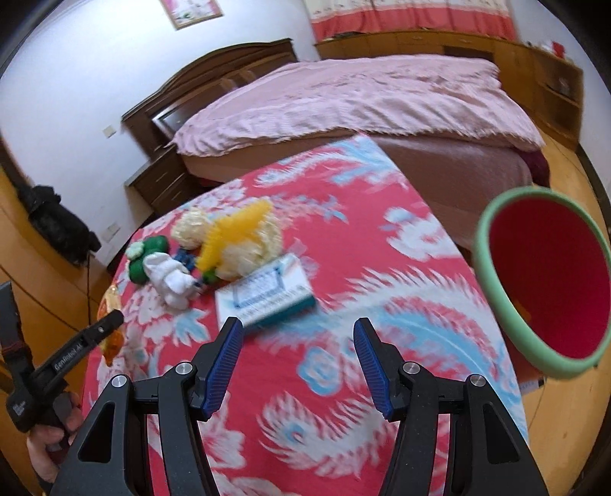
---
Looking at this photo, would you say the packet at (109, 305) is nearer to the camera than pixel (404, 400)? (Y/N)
N

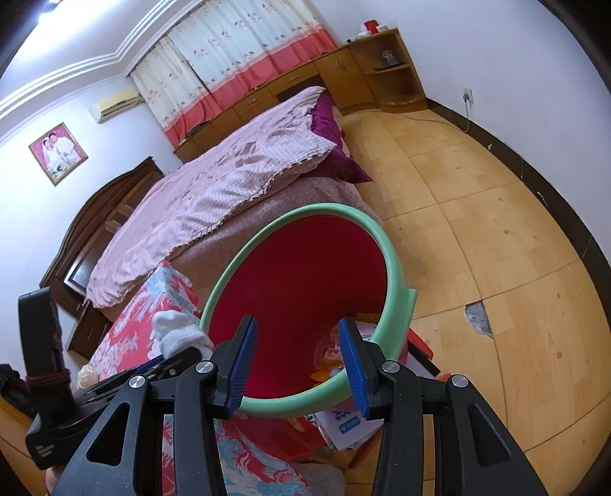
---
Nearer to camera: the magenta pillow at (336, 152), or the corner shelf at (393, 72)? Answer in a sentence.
Of the magenta pillow at (336, 152) and the corner shelf at (393, 72), the lower depth value goes to the magenta pillow.

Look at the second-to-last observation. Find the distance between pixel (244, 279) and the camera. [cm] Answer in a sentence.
The camera's distance to pixel (244, 279) comes out to 22.1 cm.

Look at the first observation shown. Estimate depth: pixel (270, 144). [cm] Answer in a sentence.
The camera sees pixel (270, 144) at a depth of 83.2 cm.

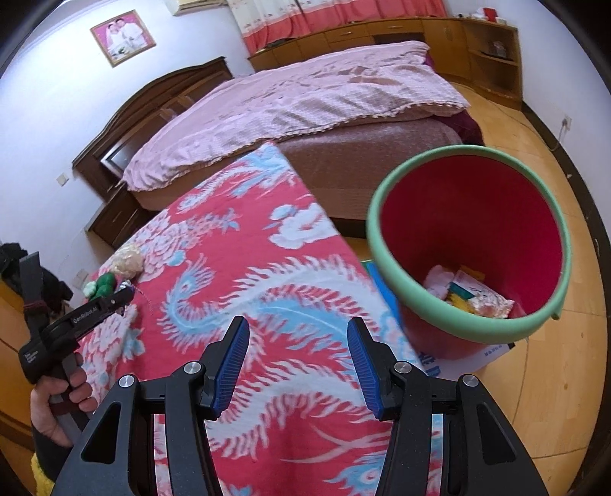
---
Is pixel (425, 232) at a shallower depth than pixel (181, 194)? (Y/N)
Y

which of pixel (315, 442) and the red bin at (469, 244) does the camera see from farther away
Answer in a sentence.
Of pixel (315, 442) and the red bin at (469, 244), the more remote from the camera is the red bin at (469, 244).

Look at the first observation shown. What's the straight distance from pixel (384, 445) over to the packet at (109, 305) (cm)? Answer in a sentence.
The 3D distance between pixel (384, 445) and the packet at (109, 305) comes to 29.6 cm.

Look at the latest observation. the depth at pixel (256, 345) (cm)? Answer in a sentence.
Pixel (256, 345) lies at roughly 17.5 cm from the camera.

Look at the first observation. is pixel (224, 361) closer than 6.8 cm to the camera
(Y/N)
N

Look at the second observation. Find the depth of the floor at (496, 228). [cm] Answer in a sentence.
Judging by eye, the floor at (496, 228) is 65.8 cm from the camera.

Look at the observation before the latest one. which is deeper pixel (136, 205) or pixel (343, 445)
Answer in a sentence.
Of pixel (136, 205) and pixel (343, 445), the one with the larger depth is pixel (136, 205).

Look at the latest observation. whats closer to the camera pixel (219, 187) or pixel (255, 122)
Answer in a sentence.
Checking pixel (219, 187) against pixel (255, 122), the one with less depth is pixel (219, 187).

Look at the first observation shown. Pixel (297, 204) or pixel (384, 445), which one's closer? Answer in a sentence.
Of pixel (384, 445) and pixel (297, 204), the camera is closer to pixel (384, 445).

